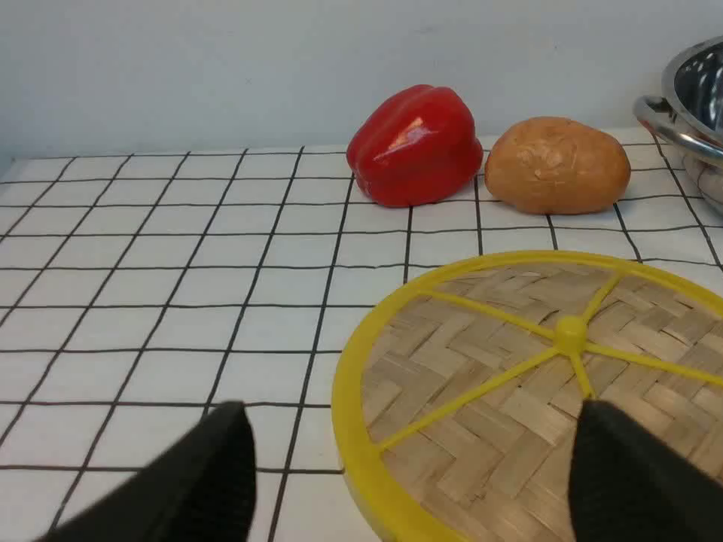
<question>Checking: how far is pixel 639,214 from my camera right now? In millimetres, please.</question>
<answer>Around 398 millimetres.</answer>
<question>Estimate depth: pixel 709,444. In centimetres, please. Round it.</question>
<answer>Around 24 centimetres.</answer>
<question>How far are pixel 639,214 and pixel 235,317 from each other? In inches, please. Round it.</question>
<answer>Around 10 inches.</answer>
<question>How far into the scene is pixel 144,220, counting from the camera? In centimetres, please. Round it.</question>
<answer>Around 45 centimetres.</answer>
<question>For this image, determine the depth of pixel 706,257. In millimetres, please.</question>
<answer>Around 358 millimetres.</answer>
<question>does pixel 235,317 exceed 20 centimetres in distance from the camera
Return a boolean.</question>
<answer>True</answer>
